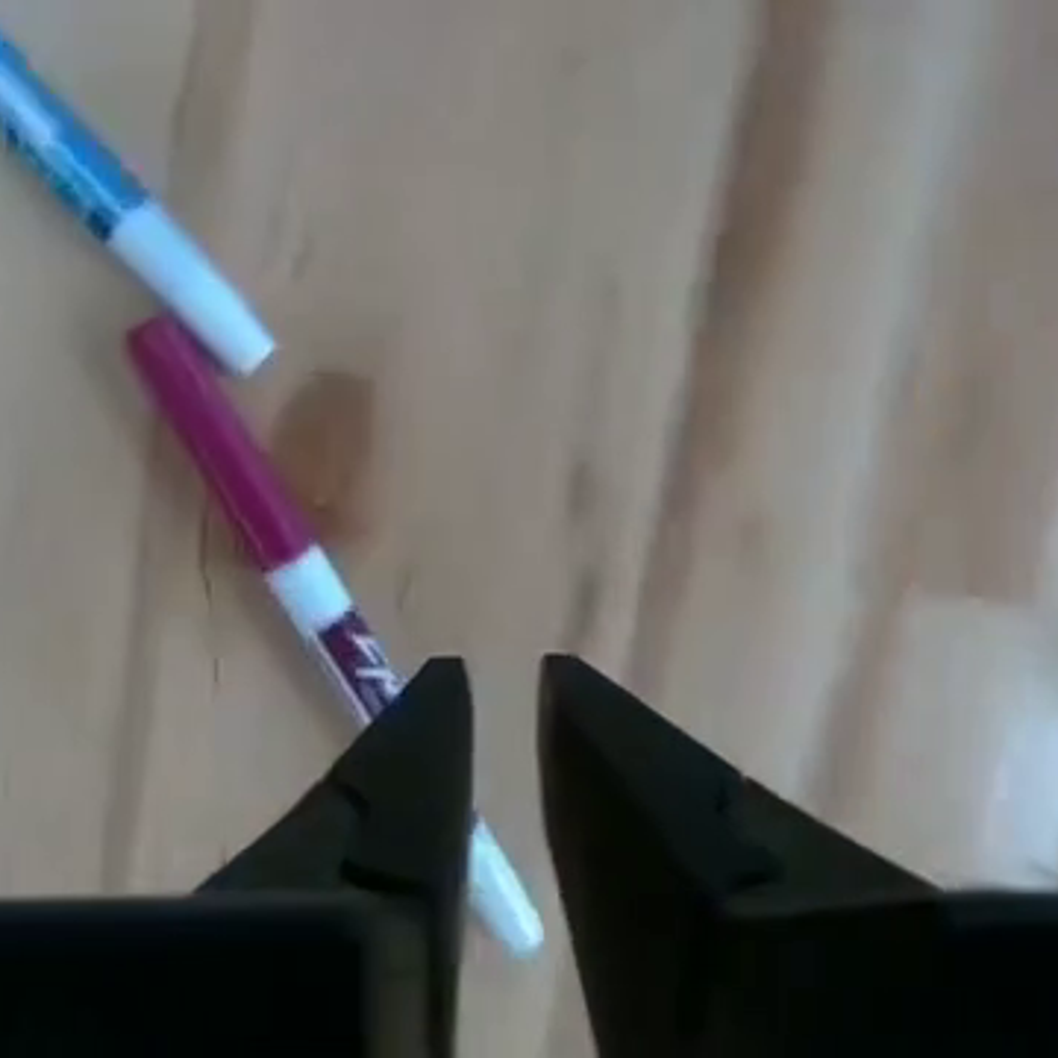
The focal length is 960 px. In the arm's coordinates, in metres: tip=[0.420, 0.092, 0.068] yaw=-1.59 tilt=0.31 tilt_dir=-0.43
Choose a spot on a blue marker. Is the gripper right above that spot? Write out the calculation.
Blue marker: pixel (36, 133)
Spot straight below the gripper: (428, 602)
Gap right in the image ~ -0.065 m
Gap up in the image ~ 0.078 m
Image right, in the arm's axes = (cos(yaw), sin(yaw)) = (cos(-1.59), sin(-1.59)) = (-0.019, -1.000)
Image up, in the arm's axes = (-sin(yaw), cos(yaw)) = (1.000, -0.019)
Move = gap right * image right + gap up * image up = -0.065 * (-0.019, -1.000) + 0.078 * (1.000, -0.019) = (0.079, 0.064) m
Target = tip + move = (0.420, 0.092) + (0.079, 0.064) = (0.499, 0.156) m
Length of the move = sqrt(0.079**2 + 0.064**2) = 0.102 m
Lined up (within 0.02 m)? 0.102 >= 0.02, so no
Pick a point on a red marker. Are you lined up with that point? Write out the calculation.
Red marker: pixel (230, 468)
Spot straight below the gripper: (428, 602)
Gap right in the image ~ -0.035 m
Gap up in the image ~ 0.024 m
Image right, in the arm's axes = (cos(yaw), sin(yaw)) = (cos(-1.59), sin(-1.59)) = (-0.019, -1.000)
Image up, in the arm's axes = (-sin(yaw), cos(yaw)) = (1.000, -0.019)
Move = gap right * image right + gap up * image up = -0.035 * (-0.019, -1.000) + 0.024 * (1.000, -0.019) = (0.025, 0.035) m
Target = tip + move = (0.420, 0.092) + (0.025, 0.035) = (0.445, 0.127) m
Length of the move = sqrt(0.025**2 + 0.035**2) = 0.043 m
Lined up (within 0.02 m)? 0.043 >= 0.02, so no
